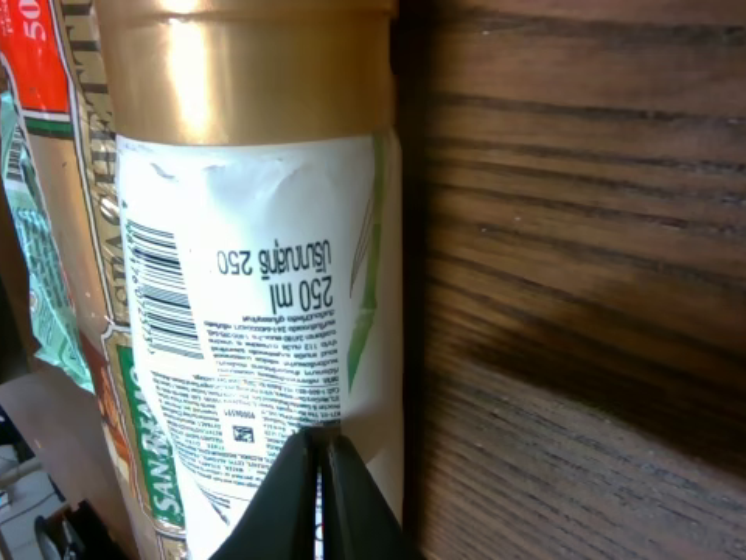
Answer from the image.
How far sideways must you move the gripper to be aligned with the green packet?
Answer:
Left: 107 mm.
Still short of the green packet after the jaws advance 50 mm straight ahead?
Answer:
Yes.
